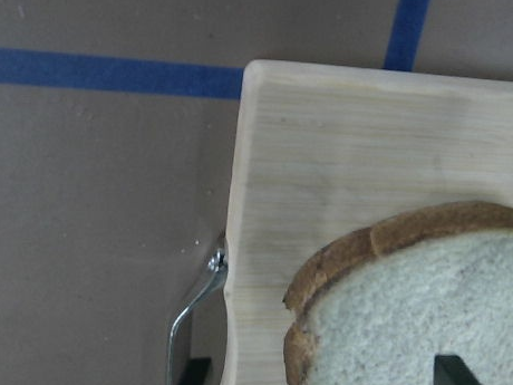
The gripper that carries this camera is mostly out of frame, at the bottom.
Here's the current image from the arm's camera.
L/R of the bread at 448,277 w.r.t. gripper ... Right.
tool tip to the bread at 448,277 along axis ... 0.018 m.
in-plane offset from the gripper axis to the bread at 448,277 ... Right 0.044 m; up 0.029 m.
